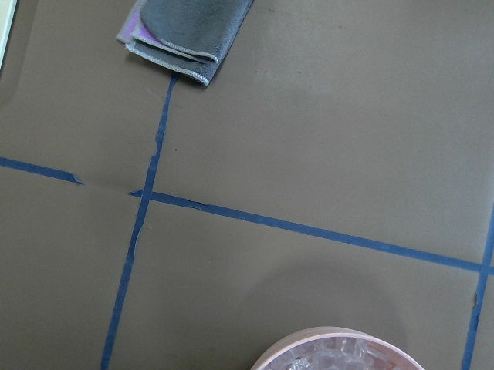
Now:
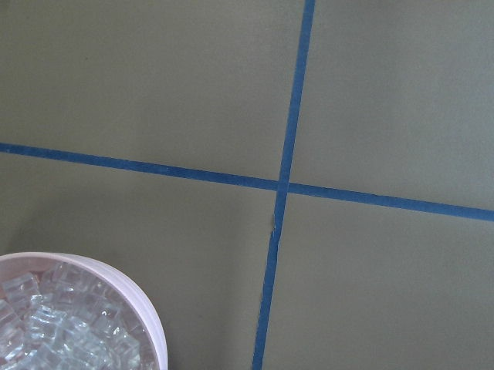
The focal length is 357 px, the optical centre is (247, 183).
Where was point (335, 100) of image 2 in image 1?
out of view
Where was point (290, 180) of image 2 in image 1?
[491, 264]
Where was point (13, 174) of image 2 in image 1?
[247, 240]
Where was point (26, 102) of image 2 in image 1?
[263, 176]
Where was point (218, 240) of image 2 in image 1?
[428, 312]
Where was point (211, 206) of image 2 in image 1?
[424, 282]
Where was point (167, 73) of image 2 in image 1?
[392, 164]
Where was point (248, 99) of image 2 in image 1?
[460, 192]
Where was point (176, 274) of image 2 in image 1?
[391, 339]
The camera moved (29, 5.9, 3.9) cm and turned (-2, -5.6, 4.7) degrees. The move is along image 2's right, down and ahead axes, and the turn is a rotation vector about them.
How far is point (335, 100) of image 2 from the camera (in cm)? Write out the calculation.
In image 1: out of view, so can't triangulate
Estimated depth ≈ 35.0 cm
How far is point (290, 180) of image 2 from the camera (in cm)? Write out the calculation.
In image 1: (491, 264)
Lens distortion: small
Corrected for the turn = (491, 264) rotated by (2, 5.6, -4.7) degrees = (550, 234)
Parallax in x = 550 − 290 = 260 px
Pixels from centre = 550 − 247 = 303 px
Depth = (focal length × move right − pixels from centre × move ahead) ÷ parallax = (357 × 29 − 303 × 3.9) ÷ 260 = (10353 − 1181.7) ÷ 260 = 9171.3 ÷ 260 = 35.3 cm
